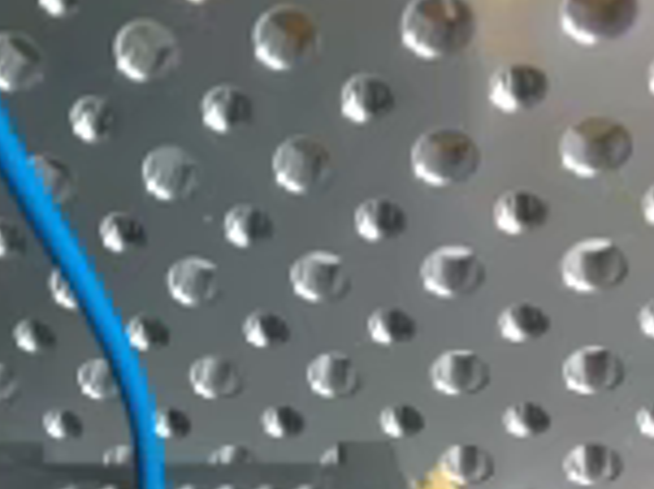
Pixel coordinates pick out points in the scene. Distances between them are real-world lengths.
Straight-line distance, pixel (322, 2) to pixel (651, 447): 9.2 centimetres.
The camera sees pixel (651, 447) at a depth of 21.6 centimetres.
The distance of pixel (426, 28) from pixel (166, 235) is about 5.2 centimetres.
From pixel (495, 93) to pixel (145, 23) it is 4.9 centimetres.
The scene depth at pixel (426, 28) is 18.0 centimetres.
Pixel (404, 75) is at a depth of 18.3 centimetres.
